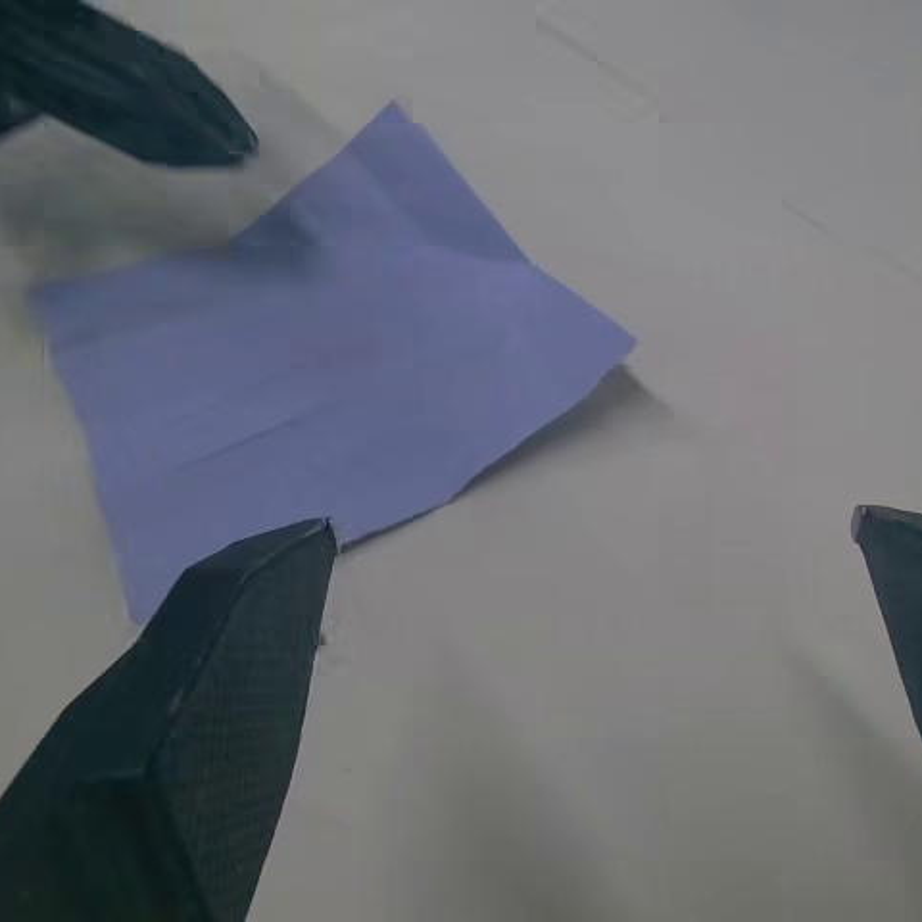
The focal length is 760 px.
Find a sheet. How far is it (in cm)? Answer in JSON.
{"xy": [323, 383], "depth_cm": 20.9}
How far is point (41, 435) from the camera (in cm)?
19.7
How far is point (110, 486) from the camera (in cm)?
18.6
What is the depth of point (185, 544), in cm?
17.5
